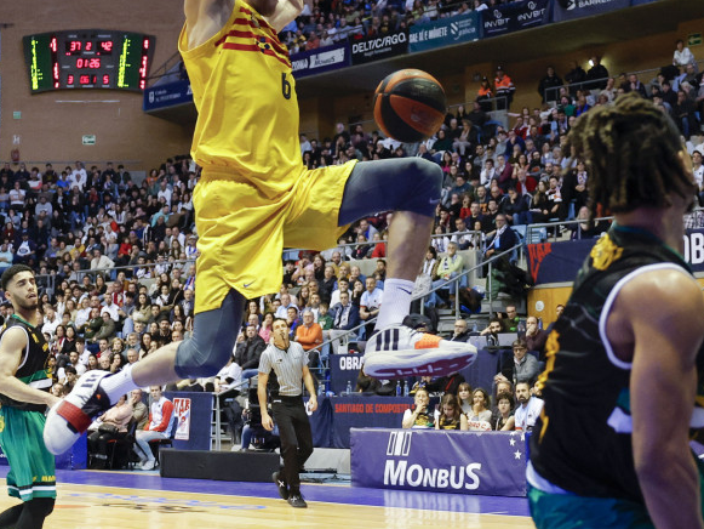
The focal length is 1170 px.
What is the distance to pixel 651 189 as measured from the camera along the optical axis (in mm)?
2848

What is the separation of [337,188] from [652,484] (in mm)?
2682

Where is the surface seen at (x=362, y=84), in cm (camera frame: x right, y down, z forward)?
(27, -453, 2944)

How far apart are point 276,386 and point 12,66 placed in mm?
24470

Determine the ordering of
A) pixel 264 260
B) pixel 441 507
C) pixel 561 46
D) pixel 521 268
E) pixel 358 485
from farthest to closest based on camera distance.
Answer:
pixel 561 46 → pixel 521 268 → pixel 358 485 → pixel 441 507 → pixel 264 260

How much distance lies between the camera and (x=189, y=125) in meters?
33.8

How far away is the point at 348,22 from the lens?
27603 mm

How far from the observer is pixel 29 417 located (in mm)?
7591

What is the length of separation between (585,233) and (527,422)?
5.31 meters

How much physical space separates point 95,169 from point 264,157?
27291mm

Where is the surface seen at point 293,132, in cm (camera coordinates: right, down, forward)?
(-26, -59, 527)

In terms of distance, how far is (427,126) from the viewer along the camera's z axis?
5405 mm

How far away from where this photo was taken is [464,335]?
14798 millimetres

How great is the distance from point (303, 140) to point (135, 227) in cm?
481

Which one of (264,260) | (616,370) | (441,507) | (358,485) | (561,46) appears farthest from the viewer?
(561,46)

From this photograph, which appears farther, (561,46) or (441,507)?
(561,46)

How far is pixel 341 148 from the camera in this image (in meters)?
25.1

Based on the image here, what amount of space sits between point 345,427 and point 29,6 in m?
23.3

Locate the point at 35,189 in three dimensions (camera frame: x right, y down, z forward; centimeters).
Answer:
(-855, -202, 3128)

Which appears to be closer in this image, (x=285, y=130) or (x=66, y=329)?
(x=285, y=130)

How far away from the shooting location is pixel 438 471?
13.2 meters

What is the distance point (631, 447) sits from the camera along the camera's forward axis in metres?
2.79
